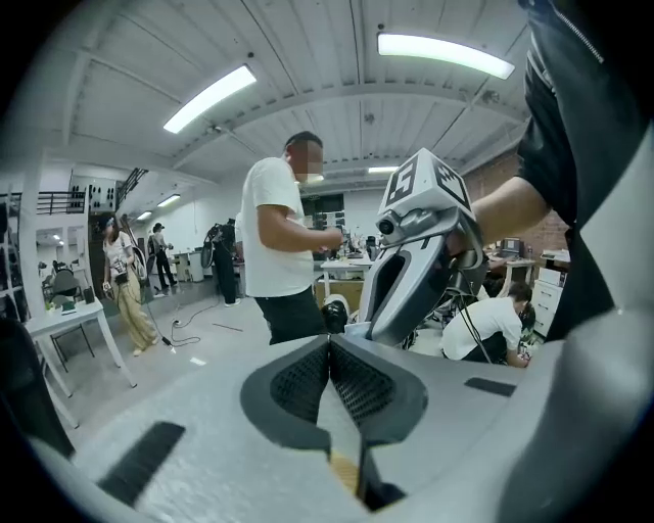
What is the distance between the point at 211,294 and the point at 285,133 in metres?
3.764

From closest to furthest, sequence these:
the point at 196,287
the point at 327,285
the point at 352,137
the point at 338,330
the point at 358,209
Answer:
the point at 338,330
the point at 327,285
the point at 352,137
the point at 196,287
the point at 358,209

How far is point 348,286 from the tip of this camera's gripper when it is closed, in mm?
2003

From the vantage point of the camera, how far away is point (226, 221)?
3.288 m

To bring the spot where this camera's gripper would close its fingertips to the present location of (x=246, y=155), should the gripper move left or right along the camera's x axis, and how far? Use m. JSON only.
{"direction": "left", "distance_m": 1.701}

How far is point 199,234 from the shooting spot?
350.1 centimetres

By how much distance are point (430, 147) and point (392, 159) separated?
3.006 ft

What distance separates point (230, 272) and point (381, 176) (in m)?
4.527

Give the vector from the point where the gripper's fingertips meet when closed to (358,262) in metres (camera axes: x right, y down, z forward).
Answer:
(0.402, -0.017, 1.927)

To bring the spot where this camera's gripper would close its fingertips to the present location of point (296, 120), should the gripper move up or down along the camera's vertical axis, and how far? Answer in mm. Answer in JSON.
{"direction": "up", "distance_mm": 2206}

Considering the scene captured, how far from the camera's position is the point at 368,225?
4867 millimetres

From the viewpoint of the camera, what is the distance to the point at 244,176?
10.228 ft

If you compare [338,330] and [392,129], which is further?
[392,129]

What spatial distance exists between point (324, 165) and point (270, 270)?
3.683m

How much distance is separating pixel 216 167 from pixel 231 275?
2.556 m

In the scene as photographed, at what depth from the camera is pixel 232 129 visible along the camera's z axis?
1599 mm

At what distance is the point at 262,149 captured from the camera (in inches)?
100.50

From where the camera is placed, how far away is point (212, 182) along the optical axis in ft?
10.041

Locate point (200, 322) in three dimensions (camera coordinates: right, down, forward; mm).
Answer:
(-2001, 998, 1929)

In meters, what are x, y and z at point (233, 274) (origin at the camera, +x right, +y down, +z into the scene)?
(-1.844, 0.295, 2.744)

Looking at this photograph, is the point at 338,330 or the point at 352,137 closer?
the point at 338,330

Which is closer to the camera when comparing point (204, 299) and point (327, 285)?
point (327, 285)

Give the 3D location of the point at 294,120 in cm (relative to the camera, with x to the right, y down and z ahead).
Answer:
(-50.4, -215.4, 186.7)

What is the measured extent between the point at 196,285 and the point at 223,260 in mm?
1300

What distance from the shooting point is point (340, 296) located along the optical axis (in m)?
1.946

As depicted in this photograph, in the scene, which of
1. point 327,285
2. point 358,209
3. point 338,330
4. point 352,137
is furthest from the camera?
point 358,209

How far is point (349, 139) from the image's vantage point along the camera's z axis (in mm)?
2481
